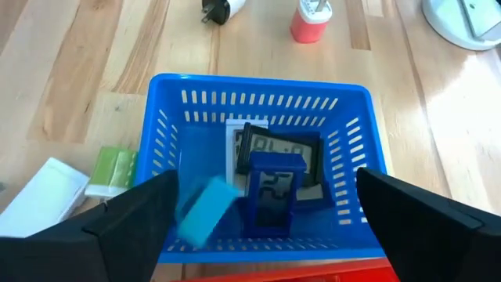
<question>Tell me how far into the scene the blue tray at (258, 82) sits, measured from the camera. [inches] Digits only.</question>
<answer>7</answer>
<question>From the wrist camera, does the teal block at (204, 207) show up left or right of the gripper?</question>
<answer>left</answer>
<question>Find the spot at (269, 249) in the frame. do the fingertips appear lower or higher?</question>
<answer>higher</answer>
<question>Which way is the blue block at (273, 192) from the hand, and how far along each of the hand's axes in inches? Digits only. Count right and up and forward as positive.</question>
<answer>(+0, -1, +2)</answer>
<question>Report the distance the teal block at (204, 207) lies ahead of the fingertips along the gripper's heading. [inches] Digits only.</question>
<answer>1</answer>
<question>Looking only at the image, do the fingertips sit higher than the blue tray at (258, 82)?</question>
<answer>no</answer>
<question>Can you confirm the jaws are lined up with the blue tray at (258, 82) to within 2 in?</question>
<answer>yes</answer>
